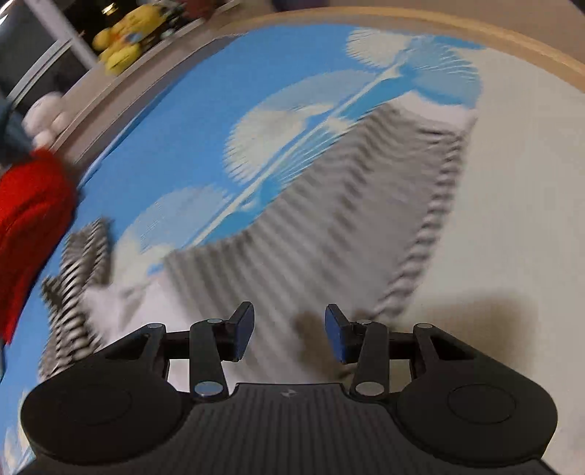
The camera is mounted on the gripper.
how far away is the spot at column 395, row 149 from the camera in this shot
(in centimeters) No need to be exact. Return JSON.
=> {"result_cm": 26}
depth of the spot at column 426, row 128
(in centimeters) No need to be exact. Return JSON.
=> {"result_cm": 26}
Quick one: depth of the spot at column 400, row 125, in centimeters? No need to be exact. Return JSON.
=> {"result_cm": 27}
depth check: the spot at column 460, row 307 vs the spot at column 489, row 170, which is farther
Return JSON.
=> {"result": "spot at column 489, row 170"}
